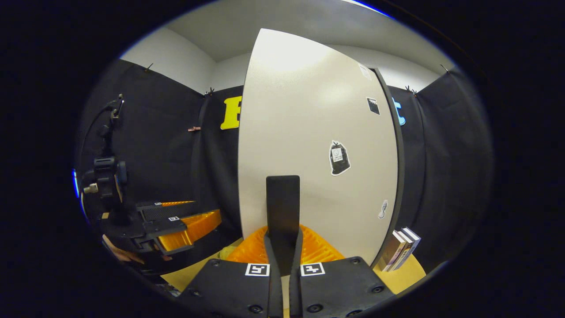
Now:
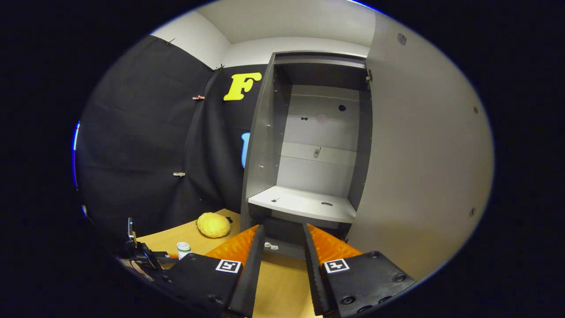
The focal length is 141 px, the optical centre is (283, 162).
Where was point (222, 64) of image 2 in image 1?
[211, 87]
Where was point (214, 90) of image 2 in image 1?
[209, 119]
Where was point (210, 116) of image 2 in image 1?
[210, 148]
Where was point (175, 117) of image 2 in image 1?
[175, 153]
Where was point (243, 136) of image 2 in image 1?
hidden
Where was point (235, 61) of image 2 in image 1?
[224, 82]
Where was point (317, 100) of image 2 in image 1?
hidden
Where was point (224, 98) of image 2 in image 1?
[221, 127]
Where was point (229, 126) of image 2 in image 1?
[231, 157]
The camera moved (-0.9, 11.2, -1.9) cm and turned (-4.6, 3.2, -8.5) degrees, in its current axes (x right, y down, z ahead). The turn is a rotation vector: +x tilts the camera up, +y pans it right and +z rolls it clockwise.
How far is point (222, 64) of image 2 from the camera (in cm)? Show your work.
Same point in image 1: (211, 87)
Lens distortion: too large to triangulate
Estimated depth ≈ 88.0 cm
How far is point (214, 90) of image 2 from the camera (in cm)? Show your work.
Same point in image 1: (209, 119)
Lens distortion: too large to triangulate
Estimated depth ≈ 83.8 cm
